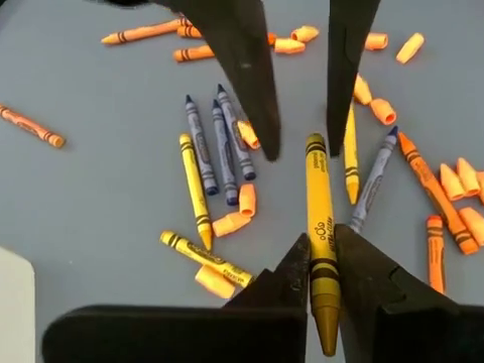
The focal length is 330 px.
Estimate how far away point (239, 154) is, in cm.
23.6
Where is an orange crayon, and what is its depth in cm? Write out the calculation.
Pixel: (462, 236)
Edges: (398, 135), (472, 252)
Apparent size = sqrt((472 - 398)^2 + (252 - 135)^2) = 138 px
Actual size ≈ 8.9 cm
Distance from the camera = focal length * actual size / apparent size = 330 * 8.9 / 138 = 21.3 cm
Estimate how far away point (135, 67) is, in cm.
29.3
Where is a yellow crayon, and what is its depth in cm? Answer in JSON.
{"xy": [205, 228], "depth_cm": 21.6}
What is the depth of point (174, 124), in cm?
26.2
